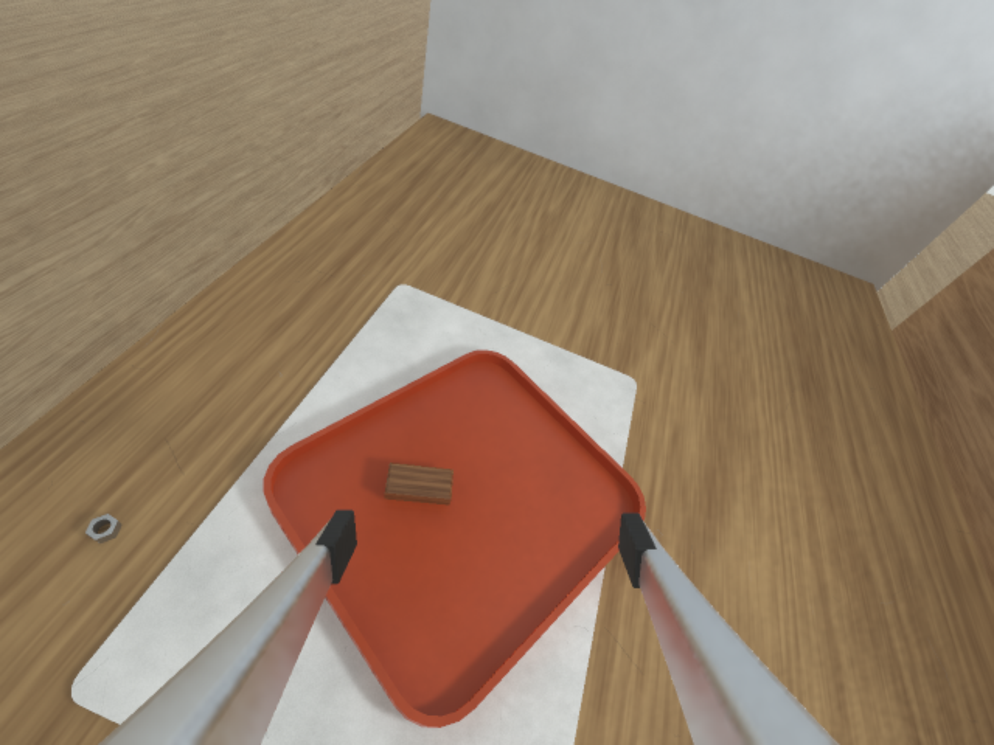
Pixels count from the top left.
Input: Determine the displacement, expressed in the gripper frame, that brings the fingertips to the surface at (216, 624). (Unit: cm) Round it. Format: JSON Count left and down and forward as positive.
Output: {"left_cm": 15, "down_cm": 9, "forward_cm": 4}
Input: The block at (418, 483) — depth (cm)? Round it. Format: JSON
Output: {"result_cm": 31}
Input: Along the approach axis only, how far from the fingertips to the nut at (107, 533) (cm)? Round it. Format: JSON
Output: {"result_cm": 7}
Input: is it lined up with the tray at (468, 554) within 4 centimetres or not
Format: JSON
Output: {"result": false}
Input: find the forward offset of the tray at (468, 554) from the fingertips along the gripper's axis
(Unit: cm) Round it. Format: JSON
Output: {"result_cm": 10}
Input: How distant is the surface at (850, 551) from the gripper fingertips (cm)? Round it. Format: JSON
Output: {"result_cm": 35}
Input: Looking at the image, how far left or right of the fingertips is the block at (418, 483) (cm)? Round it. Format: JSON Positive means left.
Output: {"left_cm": 5}
